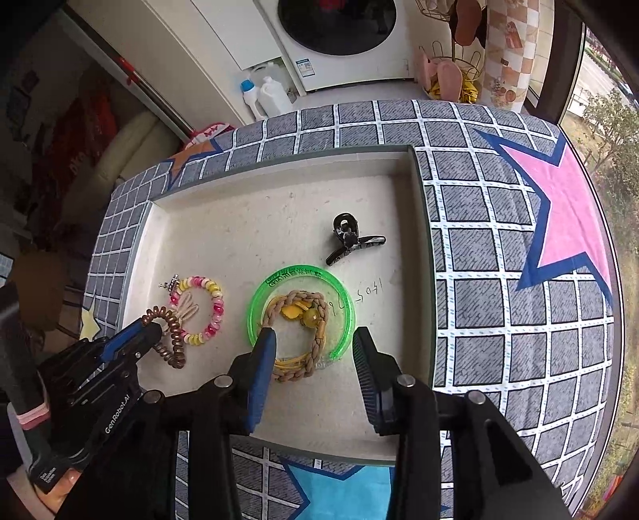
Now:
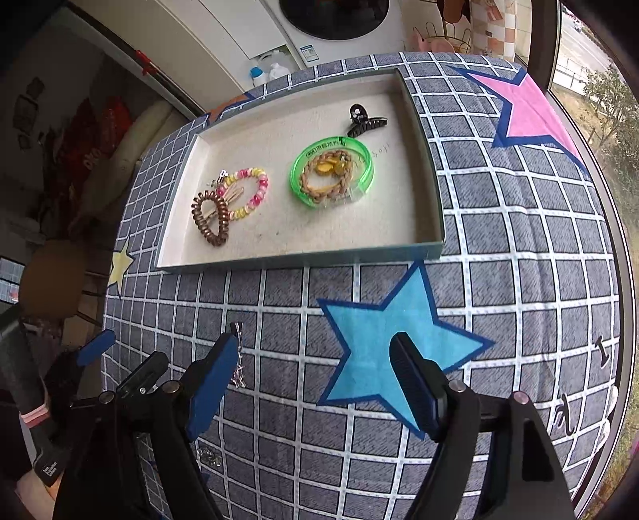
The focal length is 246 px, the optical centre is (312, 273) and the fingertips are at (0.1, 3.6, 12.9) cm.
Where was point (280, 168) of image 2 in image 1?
[239, 290]
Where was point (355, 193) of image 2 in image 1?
[327, 363]
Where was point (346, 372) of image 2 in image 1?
[305, 514]
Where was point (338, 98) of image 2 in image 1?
[322, 177]
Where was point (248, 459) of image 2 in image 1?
out of view
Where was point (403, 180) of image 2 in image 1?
[393, 343]
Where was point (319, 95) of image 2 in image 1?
[297, 171]
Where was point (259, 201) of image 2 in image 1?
[214, 332]
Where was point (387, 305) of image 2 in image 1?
[348, 477]
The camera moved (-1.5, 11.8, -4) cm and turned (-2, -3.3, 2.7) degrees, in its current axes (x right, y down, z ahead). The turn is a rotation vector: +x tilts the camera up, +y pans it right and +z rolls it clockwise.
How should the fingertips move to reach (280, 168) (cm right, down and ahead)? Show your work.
In image 1: (239, 290)
Lens distortion: small
Without the rotation = (239, 290) rotated by (2, 3.3, -2.7) degrees = (255, 284)
Parallax in y = 284 - 168 = 116 px
Pixels from centre = 284 - 273 = 11 px
Depth = (focal length * move down - pixels from centre * move ahead) / parallax = (246 * 11.8 - 11 * (-4)) / 116 = (2902.8 - (-44)) / 116 = 2946.8 / 116 = 25.4 cm
Right of the camera: about -3.5 cm
Down from the camera: about -11.6 cm
Offset = (right, down, depth) - fingertips = (-3.5, -11.6, 25.4) - (0.1, 3.6, 12.9) = (-3.6, -15.2, 12.5) cm
Between the fingers? no
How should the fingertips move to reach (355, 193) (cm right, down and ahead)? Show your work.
In image 1: (327, 363)
Lens distortion: small
Without the rotation = (327, 363) rotated by (2, 3.3, -2.7) degrees = (345, 353)
Parallax in y = 353 - 193 = 160 px
Pixels from centre = 353 - 273 = 80 px
Depth = (focal length * move down - pixels from centre * move ahead) / parallax = (246 * 11.8 - 80 * (-4)) / 160 = (2902.8 - (-320)) / 160 = 3222.8 / 160 = 20.1 cm
Right of the camera: about 3.7 cm
Down from the camera: about -6.8 cm
Offset = (right, down, depth) - fingertips = (3.7, -6.8, 20.1) - (0.1, 3.6, 12.9) = (3.6, -10.4, 7.2) cm
Between the fingers? no
